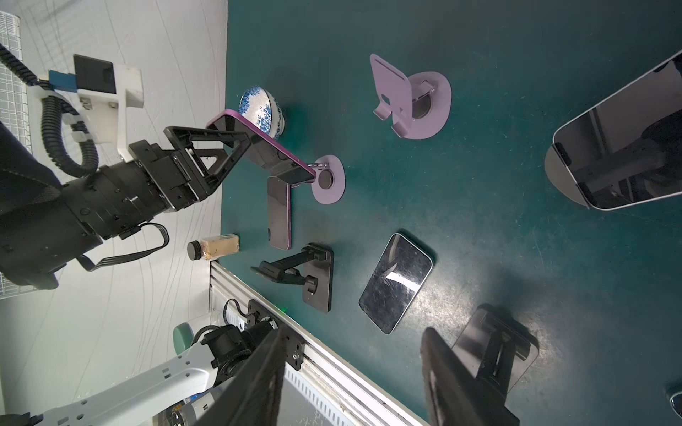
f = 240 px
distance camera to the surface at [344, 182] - 42.0 centimetres.
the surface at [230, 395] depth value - 6.4 centimetres.
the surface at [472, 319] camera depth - 30.3 centimetres.
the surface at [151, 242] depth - 59.0 centimetres.
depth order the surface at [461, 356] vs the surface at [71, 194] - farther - The surface at [461, 356].
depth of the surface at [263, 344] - 8.5 centimetres.
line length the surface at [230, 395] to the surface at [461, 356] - 33.2 centimetres.
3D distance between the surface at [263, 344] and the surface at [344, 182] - 34.7 centimetres.
